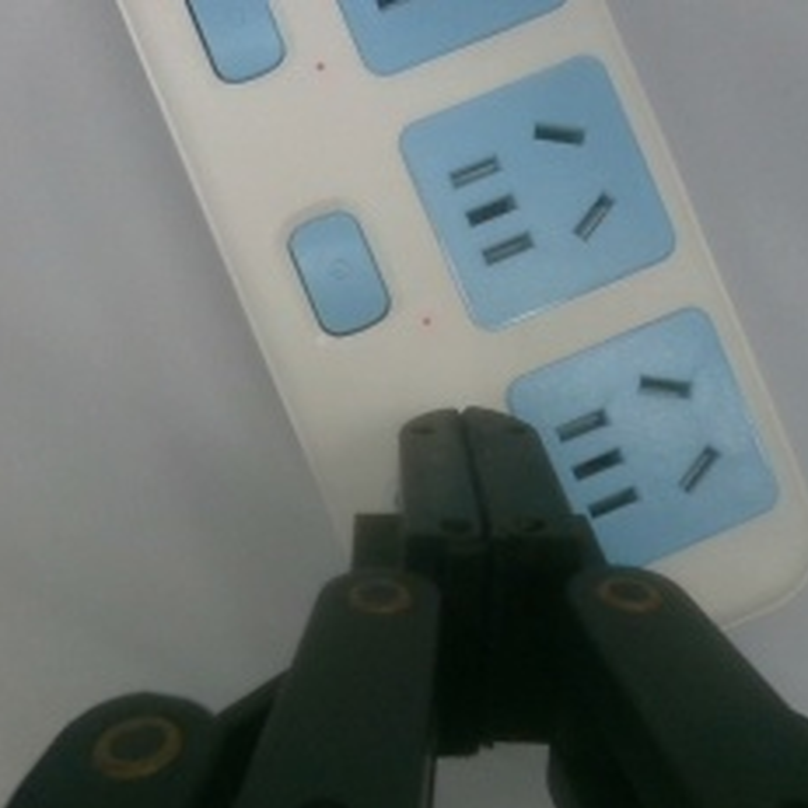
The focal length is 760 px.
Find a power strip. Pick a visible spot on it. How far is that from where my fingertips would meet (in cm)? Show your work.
Where the fingertips would meet: pixel (454, 463), depth ≈ 11.2 cm
Power strip: pixel (424, 148), depth ≈ 11.5 cm
Forward = object depth − fingertip depth = 11.5 − 11.2 = 0.3 cm
Right of the fingertips ≈ -0.4 cm
Down from the fingertips ≈ -4.8 cm
Distance = √(forward² + right² + down²) = √(0.3² + (-0.4)² + (-4.8)²) = 4.8 cm
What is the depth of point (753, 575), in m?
0.116
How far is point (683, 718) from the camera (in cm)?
5.6
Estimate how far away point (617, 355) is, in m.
0.116
